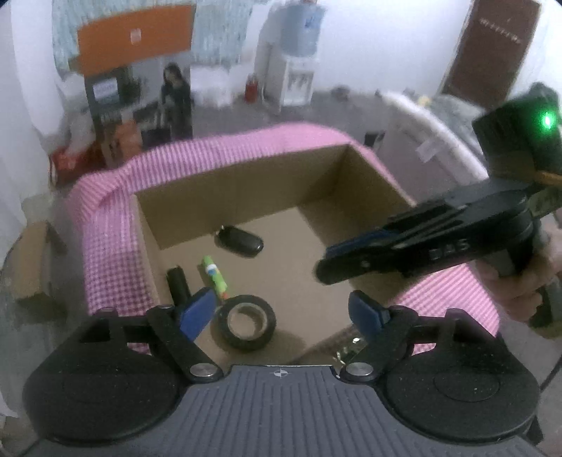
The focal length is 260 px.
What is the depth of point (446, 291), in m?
0.35
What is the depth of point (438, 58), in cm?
188.3
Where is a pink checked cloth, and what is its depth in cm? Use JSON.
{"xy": [105, 242], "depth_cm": 30.7}
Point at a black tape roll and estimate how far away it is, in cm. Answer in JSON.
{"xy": [249, 327], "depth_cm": 27.2}
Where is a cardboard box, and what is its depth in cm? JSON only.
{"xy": [245, 183], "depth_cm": 31.5}
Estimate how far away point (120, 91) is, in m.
0.72
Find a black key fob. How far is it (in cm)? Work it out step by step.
Location: (241, 241)
Opposite edges: (216, 232), (261, 251)
Size in the image = √((261 - 216)² + (251 - 232)²) = 49 px
Physical size ≈ 6.5 cm
Distance from the camera = focal length · physical size / size in the image = 260 · 6.5 / 49 = 34.5 cm
